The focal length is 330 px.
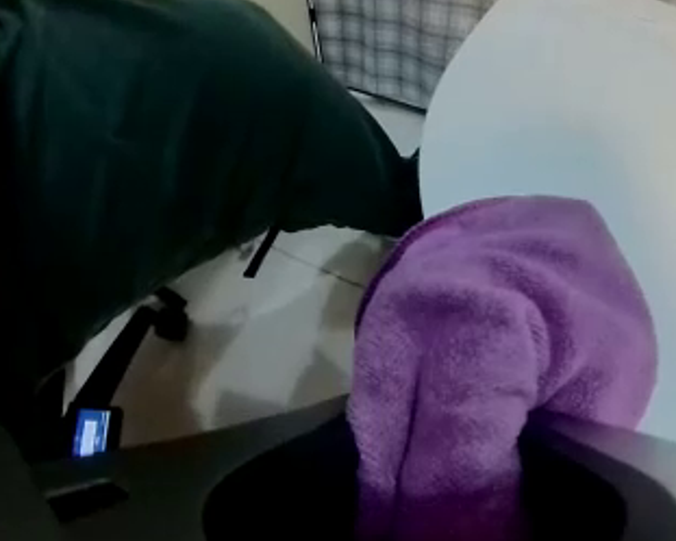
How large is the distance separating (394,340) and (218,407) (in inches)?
30.71

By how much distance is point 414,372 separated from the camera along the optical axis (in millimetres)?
86

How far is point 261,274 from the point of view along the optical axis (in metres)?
0.871

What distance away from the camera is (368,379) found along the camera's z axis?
0.287ft

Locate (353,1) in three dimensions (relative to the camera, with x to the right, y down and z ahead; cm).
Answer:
(-1.1, -78.5, 80.8)

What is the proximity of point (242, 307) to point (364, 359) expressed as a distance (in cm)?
79.6

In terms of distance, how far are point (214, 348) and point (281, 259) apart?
0.270 metres

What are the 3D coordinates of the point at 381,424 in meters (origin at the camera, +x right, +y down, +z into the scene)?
(0.010, 0.040, 0.083)

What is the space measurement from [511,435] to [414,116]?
1072 mm

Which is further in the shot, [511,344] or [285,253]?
[285,253]

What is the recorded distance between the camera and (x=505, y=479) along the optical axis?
2.74 inches

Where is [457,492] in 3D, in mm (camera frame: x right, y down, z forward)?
(26, 56, 71)

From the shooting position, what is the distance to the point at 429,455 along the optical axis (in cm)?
7.7

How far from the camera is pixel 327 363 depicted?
28.34 inches

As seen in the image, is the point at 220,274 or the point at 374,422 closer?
the point at 374,422

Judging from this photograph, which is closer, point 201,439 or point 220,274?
point 201,439

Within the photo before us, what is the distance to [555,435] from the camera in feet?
0.211

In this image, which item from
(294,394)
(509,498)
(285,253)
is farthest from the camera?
(285,253)

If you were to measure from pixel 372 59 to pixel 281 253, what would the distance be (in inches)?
25.56

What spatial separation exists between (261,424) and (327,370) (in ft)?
2.148

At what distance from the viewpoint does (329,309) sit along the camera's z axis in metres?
0.773

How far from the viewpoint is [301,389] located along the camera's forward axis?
71.2 cm

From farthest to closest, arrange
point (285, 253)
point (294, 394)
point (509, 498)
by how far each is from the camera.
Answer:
1. point (285, 253)
2. point (294, 394)
3. point (509, 498)
